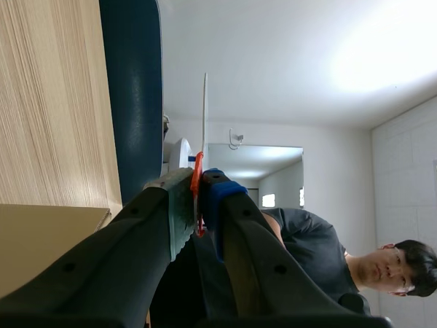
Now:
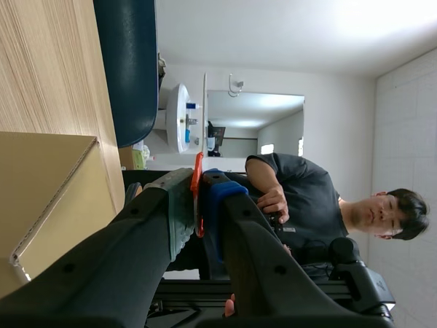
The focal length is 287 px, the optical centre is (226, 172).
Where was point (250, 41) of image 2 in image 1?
[249, 99]
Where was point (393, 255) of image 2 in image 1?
[407, 311]
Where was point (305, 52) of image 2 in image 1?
[301, 108]
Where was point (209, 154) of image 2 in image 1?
hidden
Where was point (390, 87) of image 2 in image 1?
[385, 138]
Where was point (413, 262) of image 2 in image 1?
[429, 318]
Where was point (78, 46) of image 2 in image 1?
[91, 112]
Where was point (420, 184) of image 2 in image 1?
[426, 234]
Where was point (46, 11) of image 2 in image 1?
[66, 85]
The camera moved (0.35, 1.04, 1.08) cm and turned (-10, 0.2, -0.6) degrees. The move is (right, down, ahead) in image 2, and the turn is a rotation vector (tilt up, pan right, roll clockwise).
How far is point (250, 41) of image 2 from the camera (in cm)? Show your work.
In image 1: (249, 99)
Lens distortion: small
Corrected for the turn = (249, 99) rotated by (10, -0.2, 0.6) degrees = (250, 43)
Shift in y = 43 − 41 = 2 px, too small to triangulate
Depth ≈ 219.6 cm
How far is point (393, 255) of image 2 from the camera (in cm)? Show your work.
In image 1: (407, 311)
Lens distortion: small
Corrected for the turn = (407, 311) rotated by (10, -0.2, 0.6) degrees = (393, 255)
Shift in x = 393 − 393 = 0 px, too small to triangulate
Depth ≈ 246.7 cm
